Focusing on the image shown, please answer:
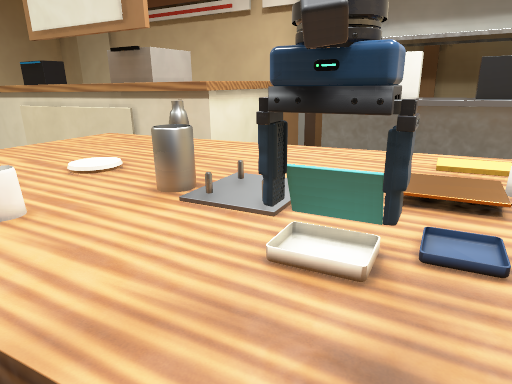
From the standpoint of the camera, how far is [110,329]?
42.1cm

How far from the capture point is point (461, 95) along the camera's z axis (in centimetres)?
308.9

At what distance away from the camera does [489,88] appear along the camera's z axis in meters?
2.290

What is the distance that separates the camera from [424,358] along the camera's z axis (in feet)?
1.212

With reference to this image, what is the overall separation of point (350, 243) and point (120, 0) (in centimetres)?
241.5

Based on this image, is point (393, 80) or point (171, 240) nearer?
point (393, 80)

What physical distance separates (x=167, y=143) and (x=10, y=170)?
0.346 m

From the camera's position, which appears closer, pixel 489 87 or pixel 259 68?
pixel 489 87

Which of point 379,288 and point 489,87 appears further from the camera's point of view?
point 489,87

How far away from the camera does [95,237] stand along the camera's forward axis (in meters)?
0.680

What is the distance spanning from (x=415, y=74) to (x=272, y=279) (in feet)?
7.830

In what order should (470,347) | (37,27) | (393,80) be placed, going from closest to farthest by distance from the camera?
(393,80)
(470,347)
(37,27)

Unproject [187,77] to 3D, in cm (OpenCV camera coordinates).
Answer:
(-64.1, -107.2, 335.1)

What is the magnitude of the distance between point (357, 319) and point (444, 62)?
330.1 cm

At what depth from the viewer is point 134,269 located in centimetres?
55.9

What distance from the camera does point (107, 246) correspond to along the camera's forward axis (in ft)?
2.102

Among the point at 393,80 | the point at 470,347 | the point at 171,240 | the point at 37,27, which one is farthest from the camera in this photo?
the point at 37,27

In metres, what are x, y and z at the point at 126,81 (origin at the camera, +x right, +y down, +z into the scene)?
(-1.124, -0.960, 3.108)

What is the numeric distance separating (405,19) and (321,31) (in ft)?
10.487

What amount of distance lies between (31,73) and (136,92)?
5.169ft

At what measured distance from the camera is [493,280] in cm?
51.1

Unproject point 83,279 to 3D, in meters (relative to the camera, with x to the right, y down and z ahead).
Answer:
(-0.256, 0.130, 0.532)

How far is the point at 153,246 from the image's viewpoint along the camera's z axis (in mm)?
638
